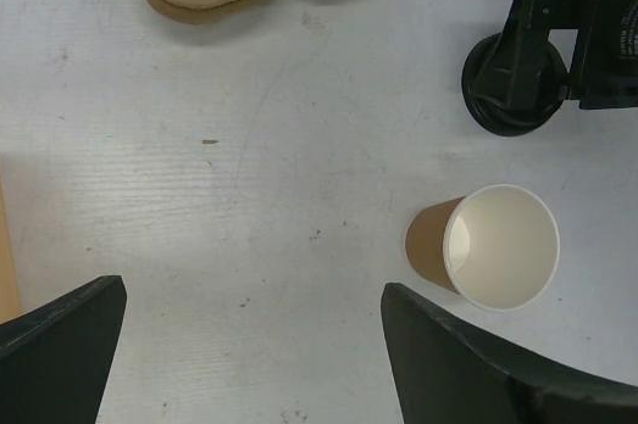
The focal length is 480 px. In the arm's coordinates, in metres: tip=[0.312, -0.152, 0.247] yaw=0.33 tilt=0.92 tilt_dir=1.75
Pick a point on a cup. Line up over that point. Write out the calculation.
Cup: pixel (487, 244)
Going straight down, the gripper lands at: (204, 260)
Gap right in the picture ≈ 0.240 m
Gap up in the picture ≈ 0.016 m
Picture right, in the arm's axes = (cos(yaw), sin(yaw)) = (cos(0.33), sin(0.33)) = (0.946, 0.324)
Picture up, in the arm's axes = (-sin(yaw), cos(yaw)) = (-0.324, 0.946)
Move = gap right * picture right + gap up * picture up = 0.240 * (0.946, 0.324) + 0.016 * (-0.324, 0.946) = (0.222, 0.093) m
Goal = tip + move = (0.312, -0.152) + (0.222, 0.093) = (0.534, -0.059) m
Distance to move = sqrt(0.222^2 + 0.093^2) = 0.241 m
Lined up before moving (within 0.02 m)? 0.241 >= 0.02, so no
